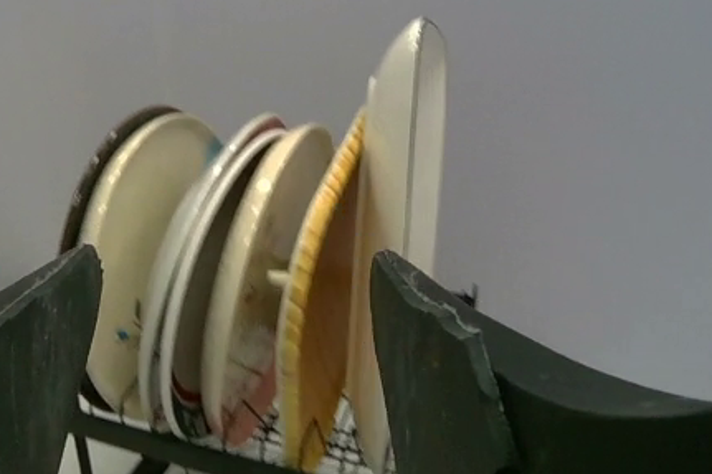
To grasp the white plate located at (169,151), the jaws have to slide left.
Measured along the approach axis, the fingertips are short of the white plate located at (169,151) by 0.206 m.
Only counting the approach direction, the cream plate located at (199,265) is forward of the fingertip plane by 0.099 m.
